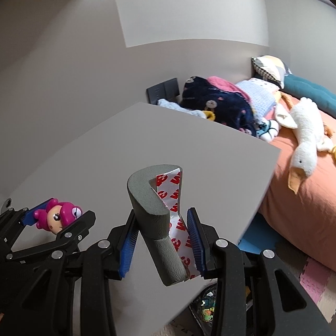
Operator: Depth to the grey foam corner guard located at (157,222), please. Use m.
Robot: From the lens, the grey foam corner guard located at (157,222) is about 0.080 metres away.
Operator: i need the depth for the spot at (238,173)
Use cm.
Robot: The depth of the spot at (238,173) is 26.7 centimetres.
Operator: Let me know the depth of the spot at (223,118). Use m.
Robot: The spot at (223,118) is at a depth of 0.518 metres.
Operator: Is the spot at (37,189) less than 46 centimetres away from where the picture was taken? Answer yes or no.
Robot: yes
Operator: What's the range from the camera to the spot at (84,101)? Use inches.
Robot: The depth of the spot at (84,101) is 16.0 inches.
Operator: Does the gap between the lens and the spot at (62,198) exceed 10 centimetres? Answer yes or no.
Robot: yes
